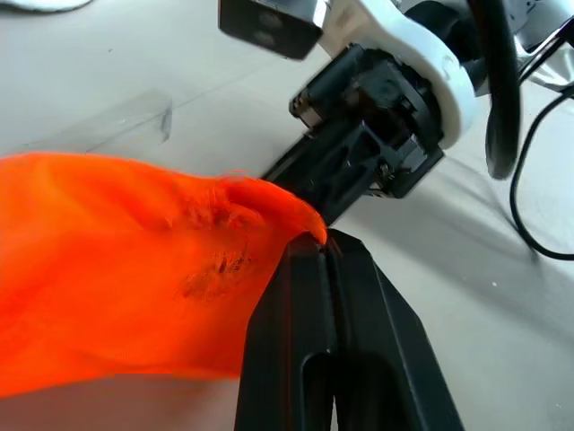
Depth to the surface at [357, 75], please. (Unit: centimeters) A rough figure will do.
13 centimeters
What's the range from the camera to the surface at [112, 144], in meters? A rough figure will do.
0.24 meters
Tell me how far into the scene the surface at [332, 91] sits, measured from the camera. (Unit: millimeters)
131 millimeters
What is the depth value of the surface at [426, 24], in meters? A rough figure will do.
0.14 meters
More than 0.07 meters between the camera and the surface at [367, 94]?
Yes
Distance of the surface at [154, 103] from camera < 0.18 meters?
No
